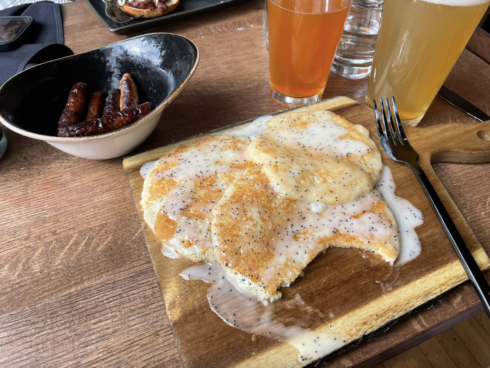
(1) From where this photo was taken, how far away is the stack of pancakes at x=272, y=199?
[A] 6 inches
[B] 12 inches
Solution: B
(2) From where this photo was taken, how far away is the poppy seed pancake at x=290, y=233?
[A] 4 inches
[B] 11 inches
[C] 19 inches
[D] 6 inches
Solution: B
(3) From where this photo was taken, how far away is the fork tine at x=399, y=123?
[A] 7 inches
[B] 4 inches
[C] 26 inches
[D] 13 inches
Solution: D
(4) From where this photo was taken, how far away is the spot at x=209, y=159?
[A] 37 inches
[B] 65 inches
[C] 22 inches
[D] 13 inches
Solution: D
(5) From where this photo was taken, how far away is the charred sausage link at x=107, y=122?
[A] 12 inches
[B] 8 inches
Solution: A
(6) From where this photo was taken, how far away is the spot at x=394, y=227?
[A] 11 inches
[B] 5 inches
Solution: A
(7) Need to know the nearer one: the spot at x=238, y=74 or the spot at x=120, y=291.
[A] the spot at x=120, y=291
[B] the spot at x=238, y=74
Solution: A
